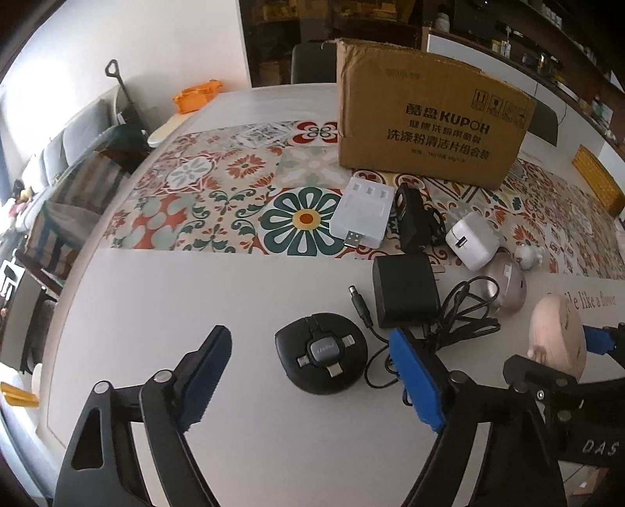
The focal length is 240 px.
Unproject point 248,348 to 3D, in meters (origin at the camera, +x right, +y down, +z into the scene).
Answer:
(-0.045, 0.061, 0.164)

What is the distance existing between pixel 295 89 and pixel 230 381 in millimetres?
637

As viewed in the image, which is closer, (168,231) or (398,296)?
(398,296)

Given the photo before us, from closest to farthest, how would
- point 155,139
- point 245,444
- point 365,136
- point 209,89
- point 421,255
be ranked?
point 245,444 < point 421,255 < point 365,136 < point 155,139 < point 209,89

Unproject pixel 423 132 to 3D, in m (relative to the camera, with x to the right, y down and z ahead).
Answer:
(0.121, -0.142, 0.206)

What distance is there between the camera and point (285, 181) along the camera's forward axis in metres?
0.27

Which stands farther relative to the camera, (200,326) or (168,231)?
(168,231)

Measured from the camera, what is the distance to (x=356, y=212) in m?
0.21

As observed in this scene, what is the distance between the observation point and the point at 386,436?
0.405 ft

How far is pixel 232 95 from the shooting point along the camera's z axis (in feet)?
1.69

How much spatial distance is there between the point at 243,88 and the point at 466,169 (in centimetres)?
158.3

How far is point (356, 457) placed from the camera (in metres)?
0.12

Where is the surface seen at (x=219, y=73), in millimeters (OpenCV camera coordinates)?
(-597, -1265, 1119)

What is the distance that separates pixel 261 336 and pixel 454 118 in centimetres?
27.8

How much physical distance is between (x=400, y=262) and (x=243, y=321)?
125mm

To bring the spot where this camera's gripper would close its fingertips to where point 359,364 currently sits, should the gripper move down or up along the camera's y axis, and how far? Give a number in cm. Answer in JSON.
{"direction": "down", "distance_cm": 2.5}

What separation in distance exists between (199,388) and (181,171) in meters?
0.33

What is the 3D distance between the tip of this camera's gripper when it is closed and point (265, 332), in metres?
0.05

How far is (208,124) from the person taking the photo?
401 millimetres

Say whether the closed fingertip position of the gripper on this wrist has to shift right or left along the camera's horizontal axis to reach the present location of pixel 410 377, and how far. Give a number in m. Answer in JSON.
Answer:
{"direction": "right", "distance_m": 0.041}

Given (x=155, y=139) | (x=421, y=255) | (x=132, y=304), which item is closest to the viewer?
(x=421, y=255)

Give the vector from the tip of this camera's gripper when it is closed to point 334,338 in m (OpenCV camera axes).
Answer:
(0.015, 0.009, 0.009)

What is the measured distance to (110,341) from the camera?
0.16 meters

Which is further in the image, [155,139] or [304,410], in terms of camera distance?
[155,139]

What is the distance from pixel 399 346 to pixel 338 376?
47 mm

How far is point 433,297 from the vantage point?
14.6 centimetres

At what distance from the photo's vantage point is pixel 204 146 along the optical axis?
339 millimetres
